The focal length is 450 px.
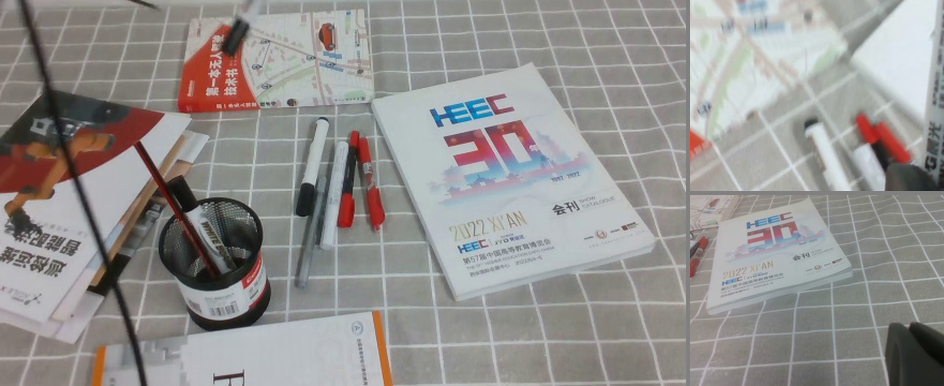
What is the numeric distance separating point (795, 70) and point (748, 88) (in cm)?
4.4

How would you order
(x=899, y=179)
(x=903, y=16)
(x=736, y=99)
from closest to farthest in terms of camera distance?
(x=899, y=179) < (x=736, y=99) < (x=903, y=16)

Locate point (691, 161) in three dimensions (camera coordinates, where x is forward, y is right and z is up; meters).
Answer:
(0.376, -0.107, -0.056)

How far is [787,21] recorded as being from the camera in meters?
0.398

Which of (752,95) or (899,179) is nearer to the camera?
(899,179)

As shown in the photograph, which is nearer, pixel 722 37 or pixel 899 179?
pixel 899 179

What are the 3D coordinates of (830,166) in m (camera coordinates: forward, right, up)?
(0.371, 0.011, -0.059)

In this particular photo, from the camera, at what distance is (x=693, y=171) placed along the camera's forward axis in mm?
374

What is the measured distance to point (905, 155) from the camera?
0.381 m

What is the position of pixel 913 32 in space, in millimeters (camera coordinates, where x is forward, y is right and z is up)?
(406, 84, 55)

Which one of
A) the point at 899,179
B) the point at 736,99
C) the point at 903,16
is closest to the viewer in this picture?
the point at 899,179

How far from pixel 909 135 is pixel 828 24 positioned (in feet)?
0.390

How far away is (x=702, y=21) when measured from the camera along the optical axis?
39.2 centimetres

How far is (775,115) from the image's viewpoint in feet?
1.285

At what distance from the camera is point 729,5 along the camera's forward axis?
1.306 feet

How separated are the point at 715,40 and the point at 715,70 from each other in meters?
0.027

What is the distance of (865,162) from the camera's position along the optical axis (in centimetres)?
37.7

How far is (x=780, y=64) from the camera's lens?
388 millimetres

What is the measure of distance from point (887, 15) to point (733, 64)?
148 millimetres

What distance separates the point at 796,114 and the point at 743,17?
0.098 m

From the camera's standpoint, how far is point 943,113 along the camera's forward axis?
10.5 centimetres

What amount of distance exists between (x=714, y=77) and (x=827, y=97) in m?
0.101

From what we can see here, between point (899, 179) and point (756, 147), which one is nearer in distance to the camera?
point (899, 179)
